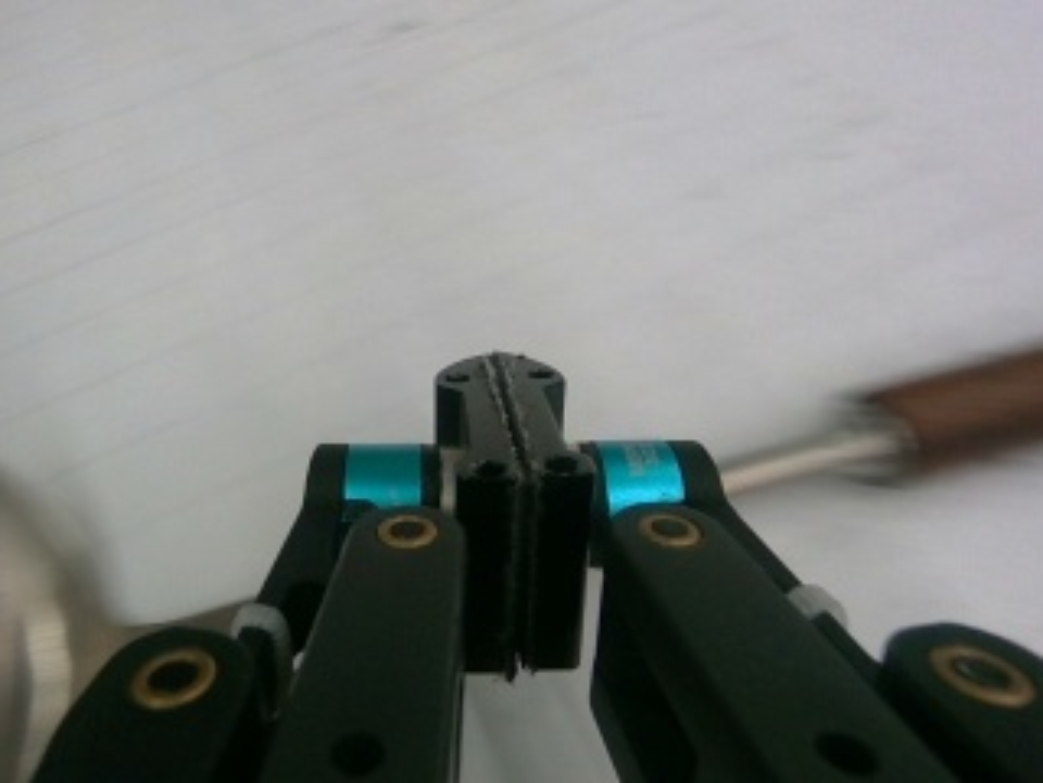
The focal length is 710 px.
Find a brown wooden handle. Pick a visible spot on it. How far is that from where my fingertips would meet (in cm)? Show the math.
Where the fingertips would meet: at (475, 432), depth ≈ 11.2 cm
Brown wooden handle: at (979, 409), depth ≈ 11.6 cm
Forward = object depth - fingertip depth = 11.6 - 11.2 = 0.4 cm
Right of the fingertips ≈ 8.3 cm
Down from the fingertips ≈ -0.3 cm
Straight-line distance = √(forward² + right² + down²) = √(0.4² + 8.3² + (-0.3)²) = 8.3 cm
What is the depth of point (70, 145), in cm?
20.5
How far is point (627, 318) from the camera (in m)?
0.150
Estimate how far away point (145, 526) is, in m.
0.135
